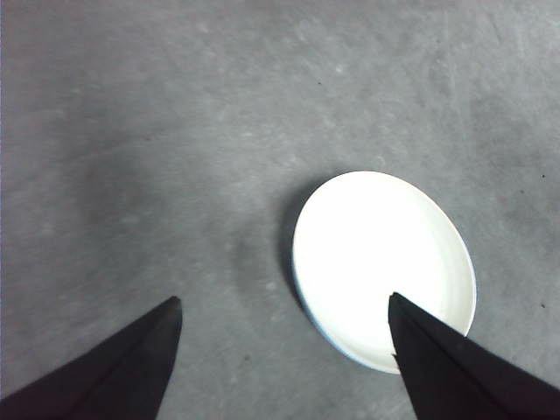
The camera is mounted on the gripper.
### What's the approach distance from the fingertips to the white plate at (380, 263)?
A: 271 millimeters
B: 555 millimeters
A

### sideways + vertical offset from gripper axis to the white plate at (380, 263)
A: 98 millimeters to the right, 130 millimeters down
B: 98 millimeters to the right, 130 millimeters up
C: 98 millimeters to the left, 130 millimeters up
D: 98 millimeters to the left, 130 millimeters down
A

